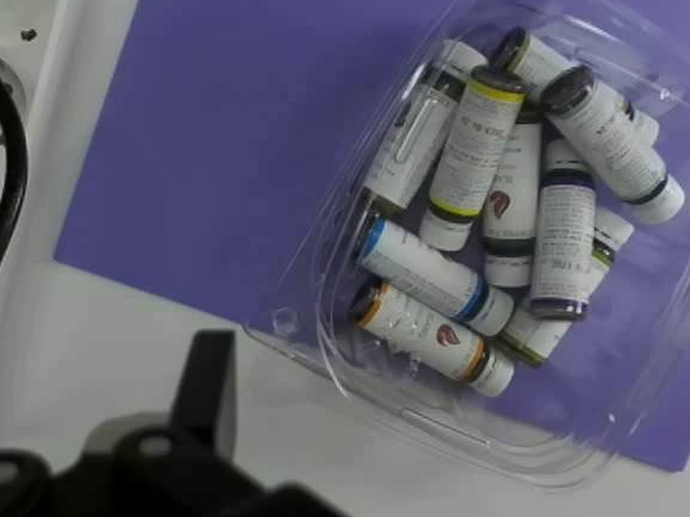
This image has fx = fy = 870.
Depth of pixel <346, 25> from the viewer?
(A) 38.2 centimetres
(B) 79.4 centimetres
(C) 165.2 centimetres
A
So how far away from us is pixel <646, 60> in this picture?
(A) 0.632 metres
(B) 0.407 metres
B
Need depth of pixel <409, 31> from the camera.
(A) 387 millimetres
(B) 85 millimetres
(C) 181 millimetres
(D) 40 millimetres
A
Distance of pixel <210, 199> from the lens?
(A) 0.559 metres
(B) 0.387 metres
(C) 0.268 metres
B
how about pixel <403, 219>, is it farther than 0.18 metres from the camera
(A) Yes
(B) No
A
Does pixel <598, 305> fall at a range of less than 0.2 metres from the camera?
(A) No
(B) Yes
A
